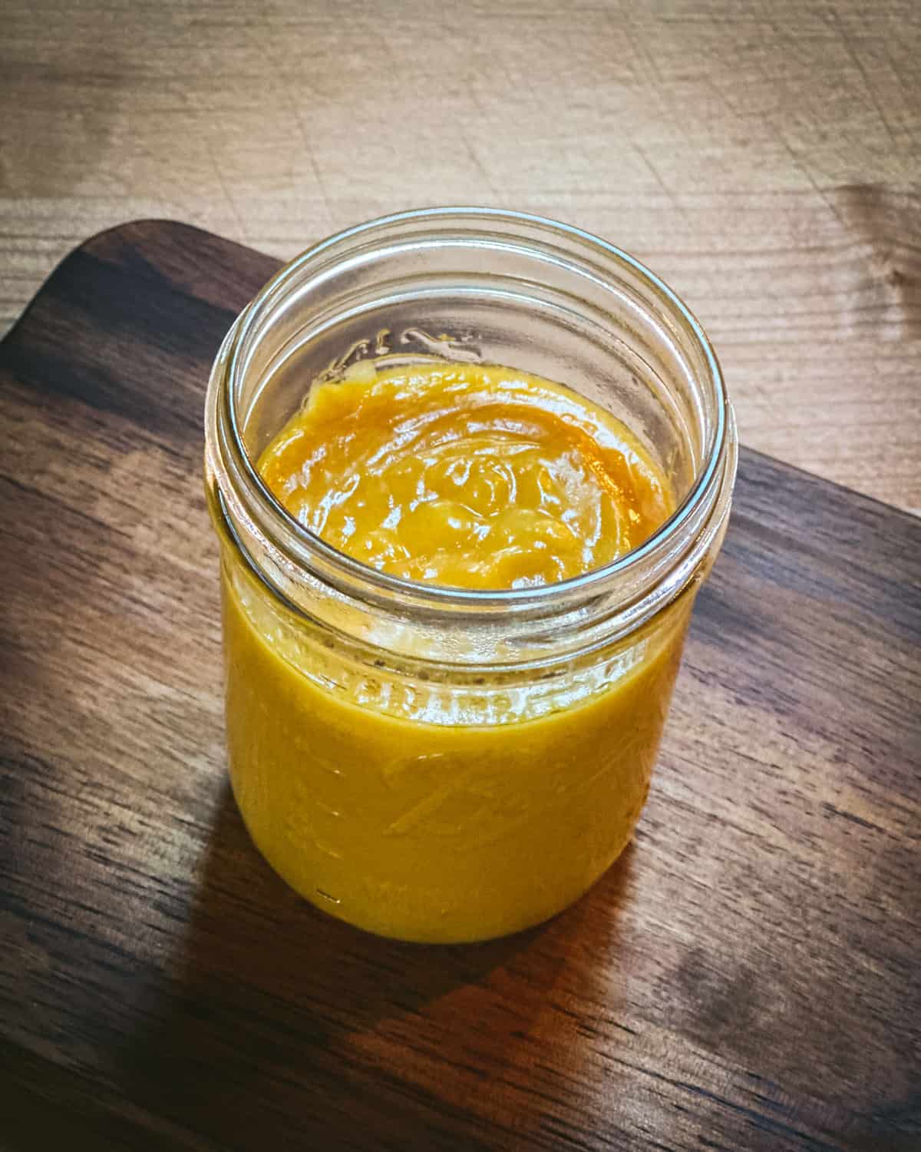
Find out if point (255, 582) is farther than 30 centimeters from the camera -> yep
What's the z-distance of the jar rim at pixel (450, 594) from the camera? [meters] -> Looks like 0.33 meters.
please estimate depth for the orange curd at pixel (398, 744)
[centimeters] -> Maybe 36 centimeters.
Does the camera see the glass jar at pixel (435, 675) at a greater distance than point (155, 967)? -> nope
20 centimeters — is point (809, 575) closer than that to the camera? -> nope
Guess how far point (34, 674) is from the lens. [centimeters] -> It's roughly 43 centimeters from the lens.
